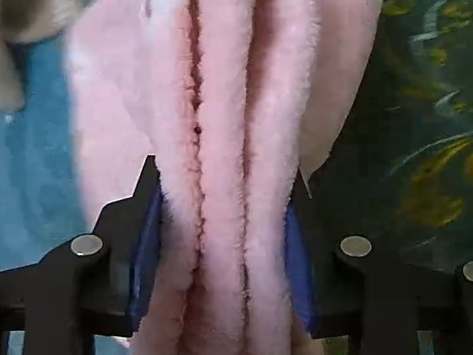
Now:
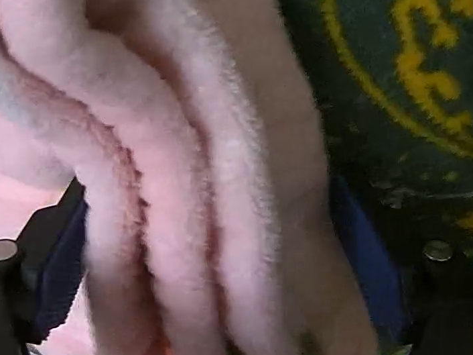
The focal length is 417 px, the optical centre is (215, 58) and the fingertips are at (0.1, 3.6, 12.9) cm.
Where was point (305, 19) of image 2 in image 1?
[472, 44]
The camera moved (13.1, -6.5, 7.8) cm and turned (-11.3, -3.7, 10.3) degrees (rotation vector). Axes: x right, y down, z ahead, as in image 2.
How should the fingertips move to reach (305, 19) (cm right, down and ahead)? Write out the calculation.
Same point in image 1: (472, 44)
Lens distortion: too large to triangulate
Depth ≈ 11.6 cm
Right of the camera = (x − centre x) × depth ÷ focal length = (305 − 215) × 11.6 ÷ 417 = 2.5 cm
Down from the camera = (y − centre y) × depth ÷ focal length = (19 − 58) × 11.6 ÷ 417 = -1.1 cm
From the fingertips = (right, down, depth) − fingertips = (2.5, -1.1, 11.6) − (0.1, 3.6, 12.9) = (2.4, -4.7, -1.3) cm
Between the fingers? no
